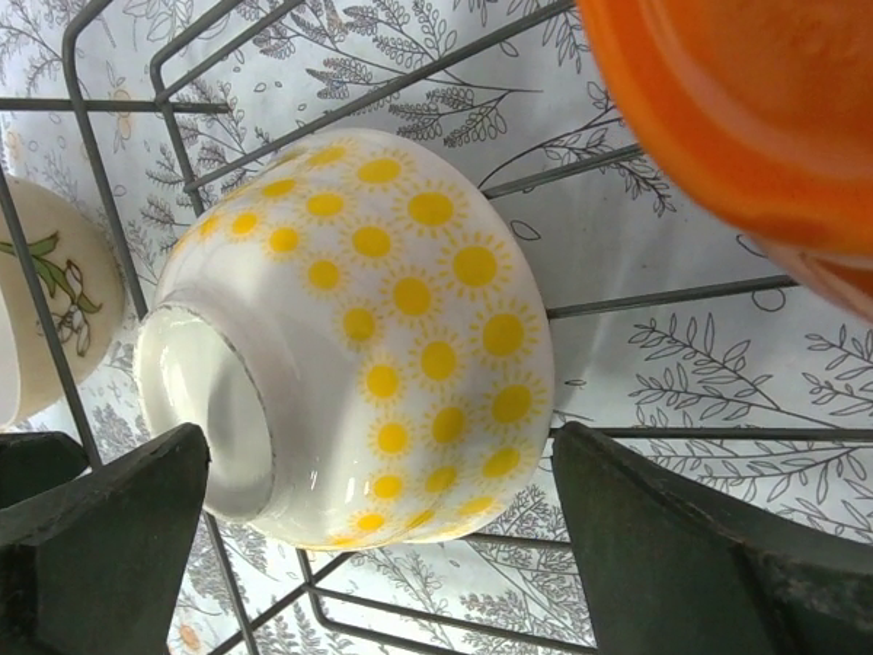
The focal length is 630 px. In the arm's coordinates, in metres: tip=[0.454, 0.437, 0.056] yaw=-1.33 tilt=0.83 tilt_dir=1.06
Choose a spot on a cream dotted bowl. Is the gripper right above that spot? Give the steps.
Cream dotted bowl: pixel (345, 335)
Going straight down, the gripper lands at: (380, 433)
Gap right in the image ~ 0.003 m
Gap up in the image ~ 0.029 m
Image right, in the arm's axes = (cos(yaw), sin(yaw)) = (cos(-1.33), sin(-1.33)) = (0.238, -0.971)
Image up, in the arm's axes = (-sin(yaw), cos(yaw)) = (0.971, 0.238)
Move = gap right * image right + gap up * image up = 0.003 * (0.238, -0.971) + 0.029 * (0.971, 0.238) = (0.029, 0.004) m
Goal = tip + move = (0.454, 0.437) + (0.029, 0.004) = (0.483, 0.441) m
Length of the move = sqrt(0.029**2 + 0.004**2) = 0.029 m
Lined up (within 0.02 m)? 0.029 >= 0.02, so no
